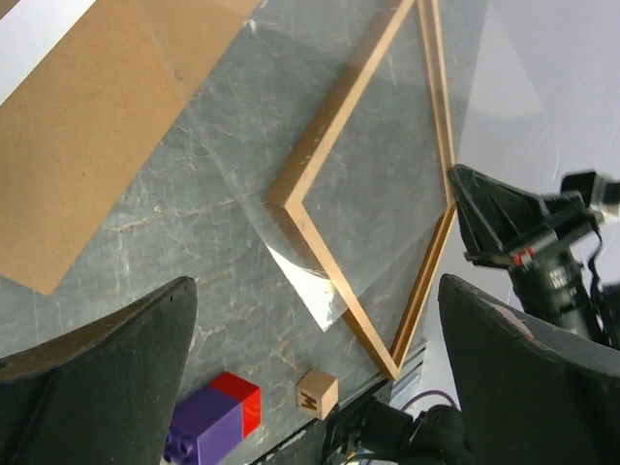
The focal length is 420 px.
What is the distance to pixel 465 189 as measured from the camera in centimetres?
35.4

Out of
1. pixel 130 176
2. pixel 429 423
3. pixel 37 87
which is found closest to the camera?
pixel 37 87

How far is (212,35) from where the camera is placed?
0.23 meters

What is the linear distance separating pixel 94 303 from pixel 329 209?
227 mm

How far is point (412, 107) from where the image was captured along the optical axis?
51.7 cm

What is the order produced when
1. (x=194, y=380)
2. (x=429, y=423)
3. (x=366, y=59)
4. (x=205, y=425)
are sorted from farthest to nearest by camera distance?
(x=429, y=423) > (x=366, y=59) > (x=194, y=380) > (x=205, y=425)

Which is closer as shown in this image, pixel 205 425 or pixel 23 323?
pixel 23 323

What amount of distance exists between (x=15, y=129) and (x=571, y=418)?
0.19 metres

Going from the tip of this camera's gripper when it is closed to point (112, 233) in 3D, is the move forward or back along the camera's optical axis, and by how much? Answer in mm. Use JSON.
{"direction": "forward", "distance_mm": 59}

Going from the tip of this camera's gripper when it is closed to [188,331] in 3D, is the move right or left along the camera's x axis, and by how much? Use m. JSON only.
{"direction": "left", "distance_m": 0.043}

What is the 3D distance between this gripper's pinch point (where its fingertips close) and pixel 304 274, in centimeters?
22.1

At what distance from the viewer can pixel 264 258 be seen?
0.32 m

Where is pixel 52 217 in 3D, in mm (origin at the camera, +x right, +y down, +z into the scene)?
(-109, -6, 179)

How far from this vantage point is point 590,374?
0.07 m

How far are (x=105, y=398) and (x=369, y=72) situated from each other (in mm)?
338

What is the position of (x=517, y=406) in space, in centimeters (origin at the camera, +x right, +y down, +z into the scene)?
(4.5, 3.8, 8.9)

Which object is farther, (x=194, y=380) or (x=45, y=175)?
(x=194, y=380)

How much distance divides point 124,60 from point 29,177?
0.07 meters

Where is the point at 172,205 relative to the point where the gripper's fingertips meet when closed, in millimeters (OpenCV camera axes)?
(-78, -34, 86)

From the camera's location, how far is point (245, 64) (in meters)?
0.26

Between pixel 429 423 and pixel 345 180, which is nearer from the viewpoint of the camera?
pixel 345 180

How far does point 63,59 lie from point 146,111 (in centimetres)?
4.2

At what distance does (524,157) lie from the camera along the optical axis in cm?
73.8

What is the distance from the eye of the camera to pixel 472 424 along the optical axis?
0.376 ft

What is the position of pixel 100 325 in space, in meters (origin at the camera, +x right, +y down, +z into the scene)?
(-0.049, 0.022, 0.100)

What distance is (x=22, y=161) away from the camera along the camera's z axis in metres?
0.16

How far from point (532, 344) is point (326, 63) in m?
0.30
